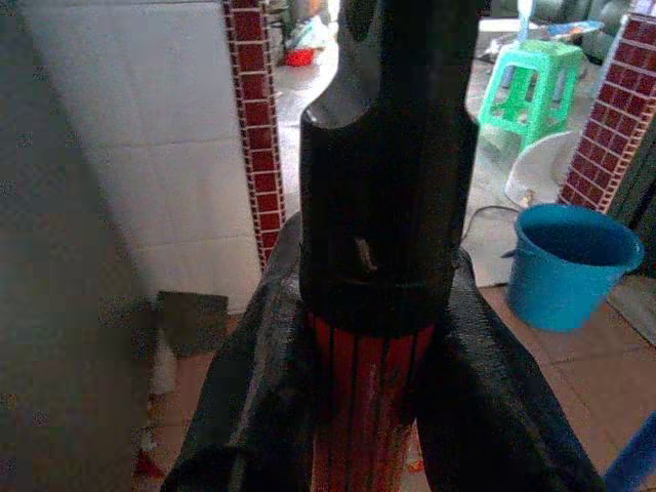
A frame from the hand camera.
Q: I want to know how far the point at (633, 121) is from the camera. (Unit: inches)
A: 35.9 in
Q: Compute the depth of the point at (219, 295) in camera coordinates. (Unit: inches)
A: 37.6 in
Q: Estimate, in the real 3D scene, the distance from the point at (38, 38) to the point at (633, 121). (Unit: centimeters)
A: 114.1 cm
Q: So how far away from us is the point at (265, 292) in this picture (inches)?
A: 2.7 in
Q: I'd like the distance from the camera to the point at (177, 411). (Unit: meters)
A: 0.809 m
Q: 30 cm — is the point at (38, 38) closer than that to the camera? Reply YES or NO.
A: NO
